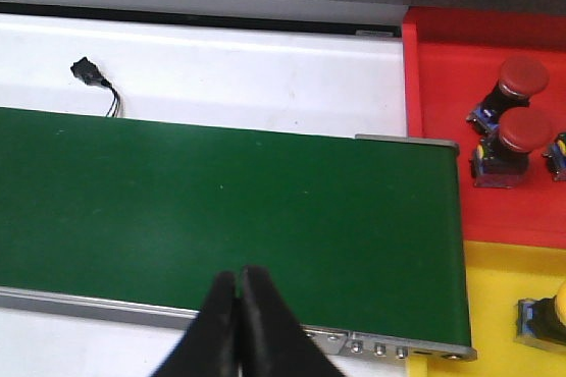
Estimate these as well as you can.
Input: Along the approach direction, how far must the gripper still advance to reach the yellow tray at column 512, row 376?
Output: 0.184m forward.
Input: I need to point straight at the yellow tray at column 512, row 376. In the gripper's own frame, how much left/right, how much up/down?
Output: You'd move 0.194m to the right and 0.191m down.
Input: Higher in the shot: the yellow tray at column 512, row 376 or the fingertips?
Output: The fingertips are higher in the shot.
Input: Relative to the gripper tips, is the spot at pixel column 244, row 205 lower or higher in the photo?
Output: In the photo, the spot at pixel column 244, row 205 appears higher than the gripper tips.
